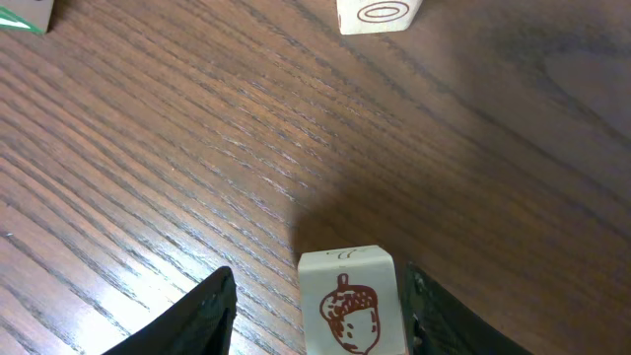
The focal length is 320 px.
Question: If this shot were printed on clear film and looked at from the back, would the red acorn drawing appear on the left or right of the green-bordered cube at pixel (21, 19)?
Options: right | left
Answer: left

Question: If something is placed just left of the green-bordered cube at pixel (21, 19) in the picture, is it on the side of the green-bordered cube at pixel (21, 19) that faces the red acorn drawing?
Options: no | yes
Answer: no

